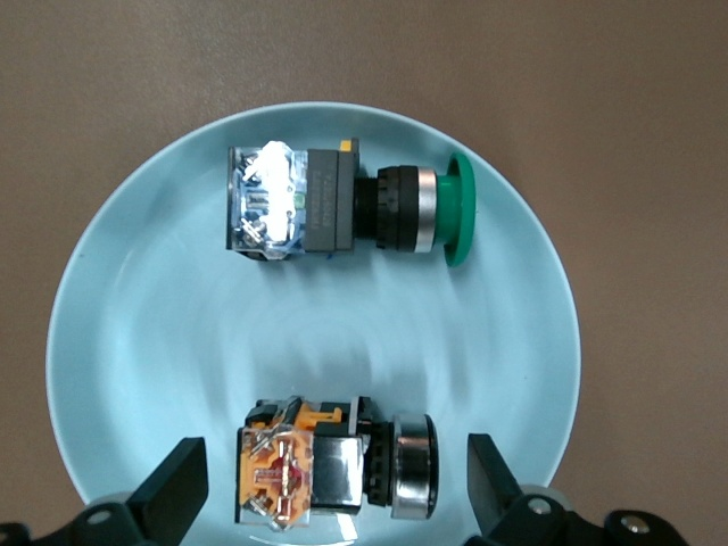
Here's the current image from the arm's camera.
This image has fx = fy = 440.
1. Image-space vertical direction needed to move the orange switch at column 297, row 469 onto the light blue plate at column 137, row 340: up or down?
up
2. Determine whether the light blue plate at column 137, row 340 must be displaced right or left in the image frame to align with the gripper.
right
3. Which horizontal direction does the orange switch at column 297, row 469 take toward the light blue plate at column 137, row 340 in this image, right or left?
left
